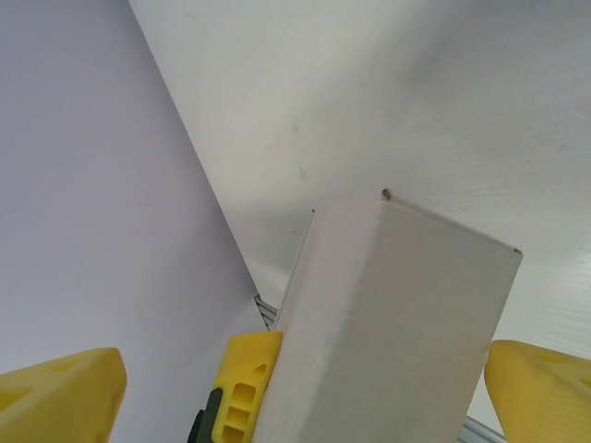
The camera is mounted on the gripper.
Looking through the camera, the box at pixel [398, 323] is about 8cm away.
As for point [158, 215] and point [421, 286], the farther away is point [158, 215].
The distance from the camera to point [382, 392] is 8cm.
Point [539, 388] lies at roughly 7cm from the camera.
